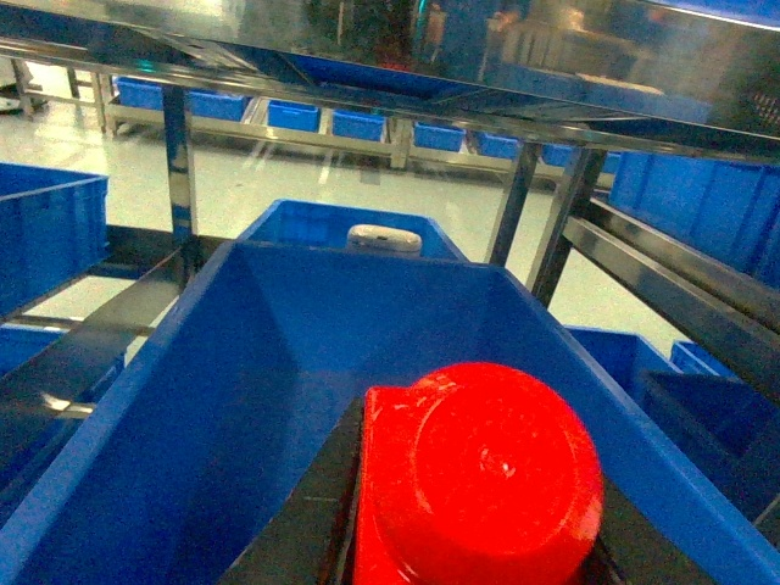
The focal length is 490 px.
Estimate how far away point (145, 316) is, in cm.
82.3
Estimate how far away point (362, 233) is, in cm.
87.0
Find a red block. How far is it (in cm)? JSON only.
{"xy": [475, 475], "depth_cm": 6.3}
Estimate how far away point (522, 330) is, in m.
0.537
